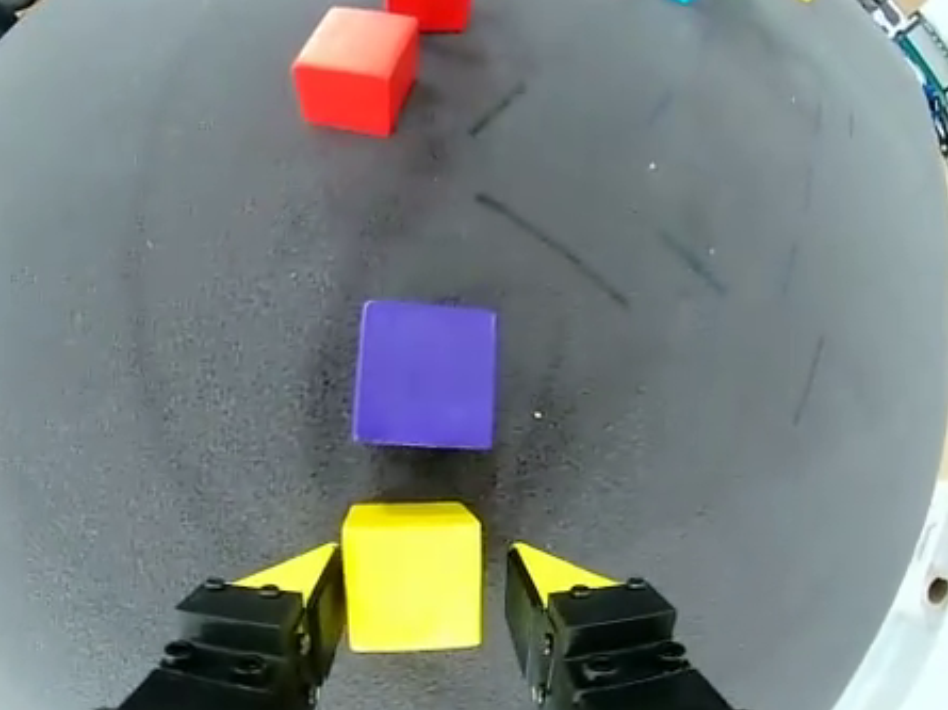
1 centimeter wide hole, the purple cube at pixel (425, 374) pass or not no
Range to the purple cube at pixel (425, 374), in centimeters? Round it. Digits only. 9
